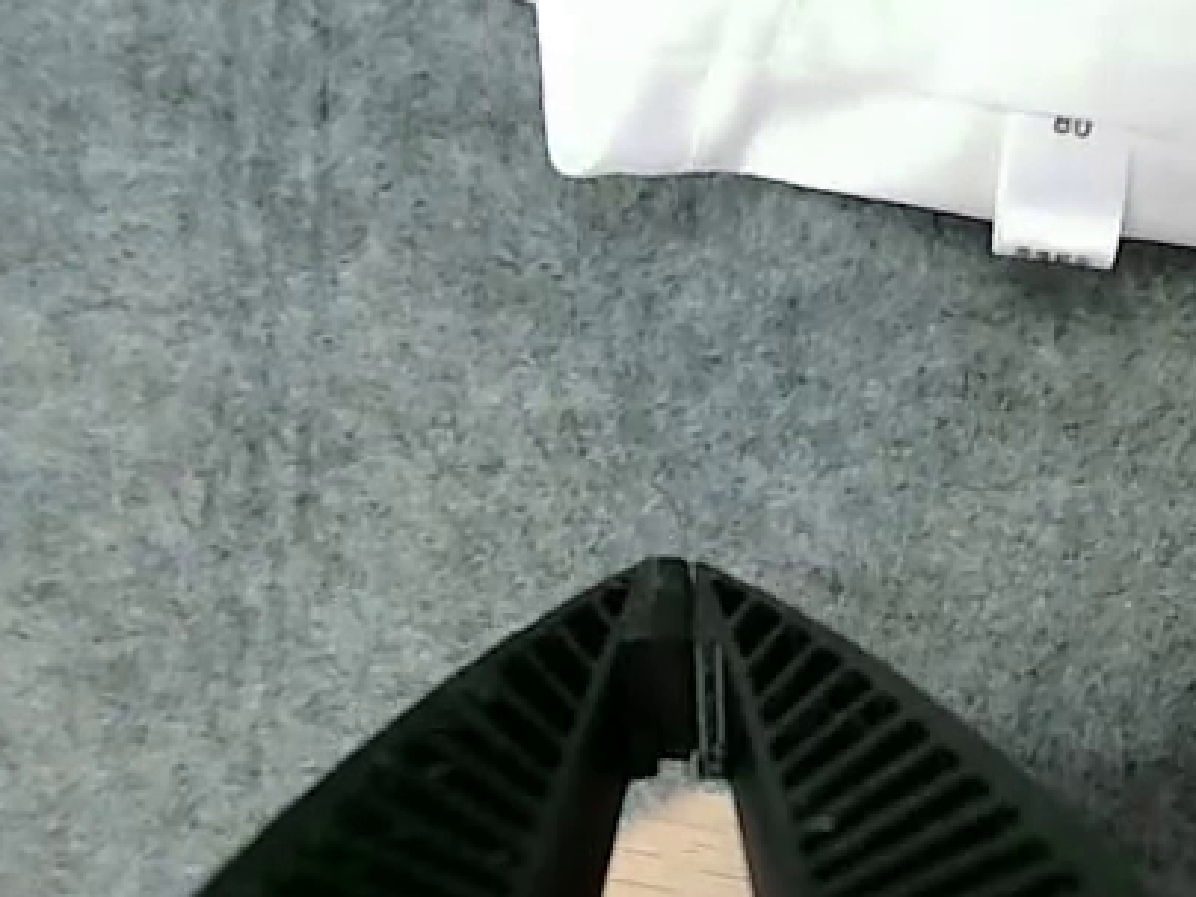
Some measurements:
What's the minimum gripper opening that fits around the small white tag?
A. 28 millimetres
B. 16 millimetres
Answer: B.
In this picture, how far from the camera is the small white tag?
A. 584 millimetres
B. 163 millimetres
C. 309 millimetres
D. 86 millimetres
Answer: B.
